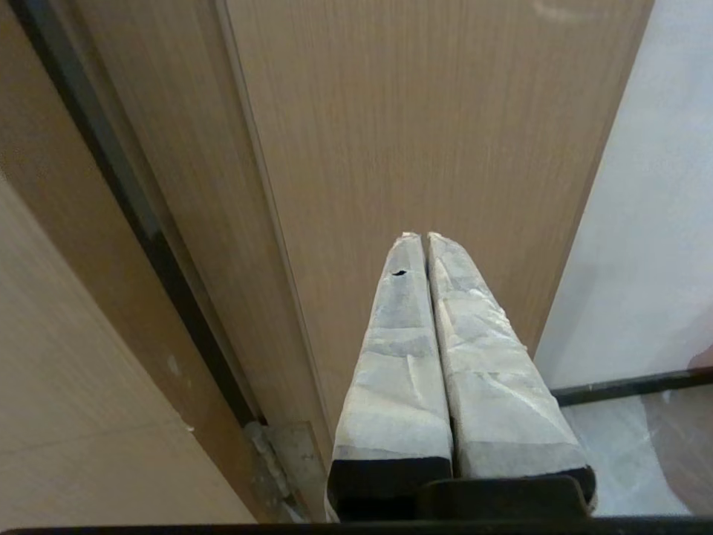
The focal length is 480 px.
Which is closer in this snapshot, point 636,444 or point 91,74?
point 91,74

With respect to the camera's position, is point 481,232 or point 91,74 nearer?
point 91,74

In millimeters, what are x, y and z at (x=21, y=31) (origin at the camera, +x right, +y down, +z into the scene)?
(-152, -107, 229)

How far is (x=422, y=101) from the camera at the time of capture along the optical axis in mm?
239

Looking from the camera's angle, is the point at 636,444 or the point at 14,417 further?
the point at 636,444

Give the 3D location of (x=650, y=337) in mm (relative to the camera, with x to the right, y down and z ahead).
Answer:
(452, 108, 721)

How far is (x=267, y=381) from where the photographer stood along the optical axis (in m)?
0.47

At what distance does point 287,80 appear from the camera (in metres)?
0.23

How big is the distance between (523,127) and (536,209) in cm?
6.1

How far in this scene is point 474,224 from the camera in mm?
299

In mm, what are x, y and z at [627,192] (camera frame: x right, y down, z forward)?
(290, -80, 505)

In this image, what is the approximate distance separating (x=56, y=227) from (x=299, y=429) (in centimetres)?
37.9

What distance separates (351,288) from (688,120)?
0.37 m

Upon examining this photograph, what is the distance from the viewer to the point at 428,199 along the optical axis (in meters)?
0.28

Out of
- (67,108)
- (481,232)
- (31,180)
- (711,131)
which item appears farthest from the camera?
(711,131)

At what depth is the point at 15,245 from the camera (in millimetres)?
228

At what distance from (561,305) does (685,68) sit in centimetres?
32.2

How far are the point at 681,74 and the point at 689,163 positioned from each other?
0.362 feet

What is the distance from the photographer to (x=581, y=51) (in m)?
0.23

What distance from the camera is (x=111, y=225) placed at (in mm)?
286

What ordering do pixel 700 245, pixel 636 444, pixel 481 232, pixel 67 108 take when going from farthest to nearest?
pixel 636 444, pixel 700 245, pixel 481 232, pixel 67 108

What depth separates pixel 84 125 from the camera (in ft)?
0.87

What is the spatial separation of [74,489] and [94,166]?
28.7cm
